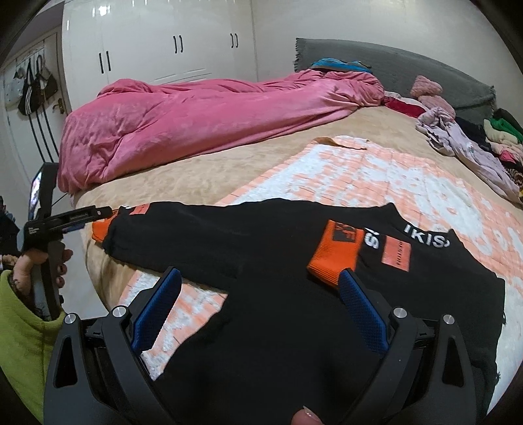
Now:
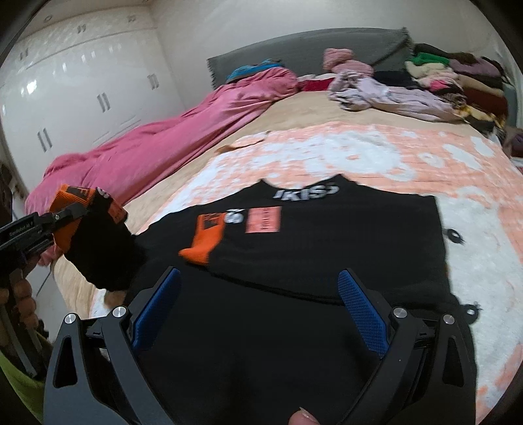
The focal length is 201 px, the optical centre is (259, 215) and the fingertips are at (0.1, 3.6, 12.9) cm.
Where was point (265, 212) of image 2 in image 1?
[399, 245]
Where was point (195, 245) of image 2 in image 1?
[320, 256]
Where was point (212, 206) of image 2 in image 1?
[336, 212]
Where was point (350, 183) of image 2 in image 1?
[459, 242]
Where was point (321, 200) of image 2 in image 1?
[440, 251]
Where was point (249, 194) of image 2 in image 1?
[378, 214]
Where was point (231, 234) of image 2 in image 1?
[367, 259]
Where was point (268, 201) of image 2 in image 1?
[399, 233]
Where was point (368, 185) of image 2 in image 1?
[467, 249]
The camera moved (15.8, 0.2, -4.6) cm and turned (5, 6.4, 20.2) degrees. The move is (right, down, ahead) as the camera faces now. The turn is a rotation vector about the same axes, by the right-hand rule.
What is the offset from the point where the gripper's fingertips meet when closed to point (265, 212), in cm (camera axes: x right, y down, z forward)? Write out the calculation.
Same point in image 1: (399, 245)
Lens distortion: too large to triangulate
Depth ≈ 28.2 cm
Right of the camera = (x − centre x) × depth ÷ focal length = (265 − 259) × 28.2 ÷ 201 = 0.8 cm
Down from the camera = (y − centre y) × depth ÷ focal length = (212 − 215) × 28.2 ÷ 201 = -0.4 cm
Offset = (right, down, depth) − fingertips = (0.8, -0.4, 28.2) − (0.1, 3.6, 12.9) = (0.7, -4.0, 15.3) cm
If I closed now, would that point be between the fingertips? no
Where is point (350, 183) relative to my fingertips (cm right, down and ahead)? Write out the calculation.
Same point in image 1: (459, 242)
Lens distortion: too large to triangulate
Depth ≈ 27.9 cm
Right of the camera ≈ 13.6 cm
Down from the camera ≈ -4.8 cm
Offset = (right, down, depth) − fingertips = (13.6, -4.8, 27.9) − (0.1, 3.6, 12.9) = (13.5, -8.4, 15.0) cm
If I closed now, would that point be between the fingertips? no
